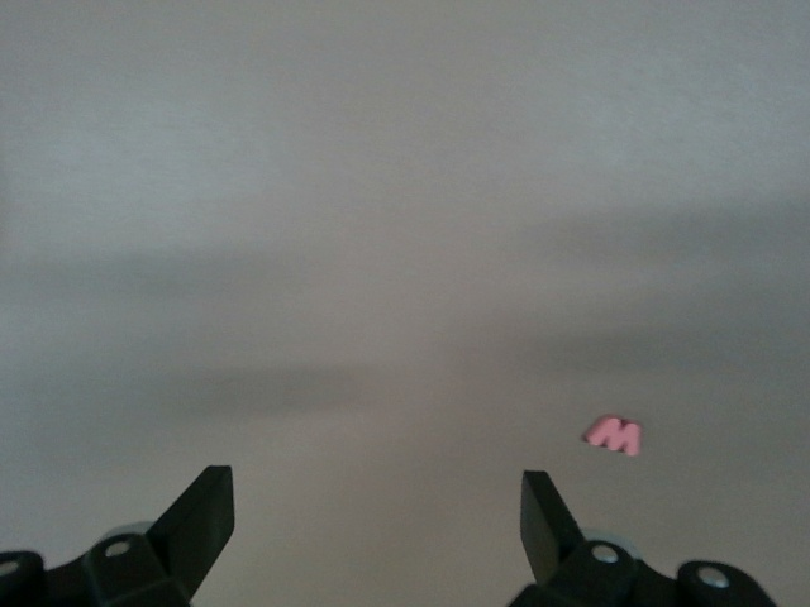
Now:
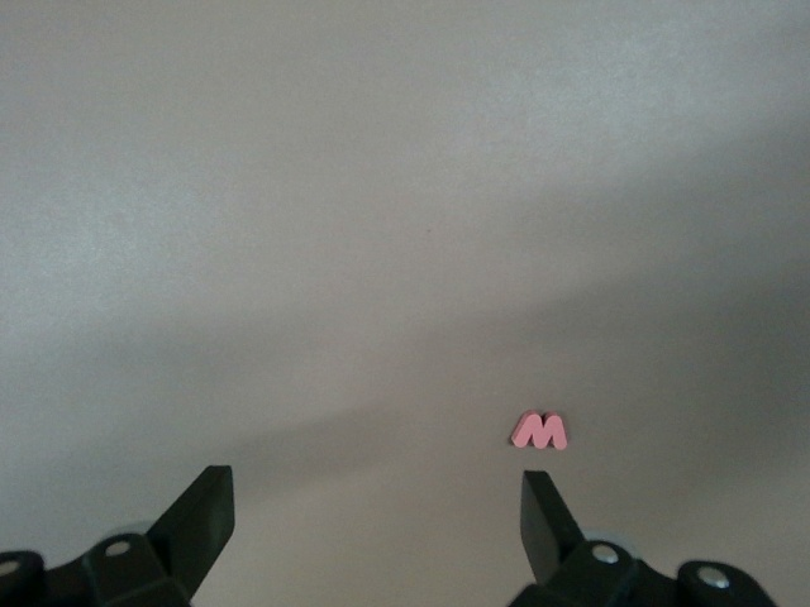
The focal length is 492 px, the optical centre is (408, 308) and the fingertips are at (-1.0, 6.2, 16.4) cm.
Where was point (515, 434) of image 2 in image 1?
[590, 433]
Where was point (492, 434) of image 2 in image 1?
[564, 429]
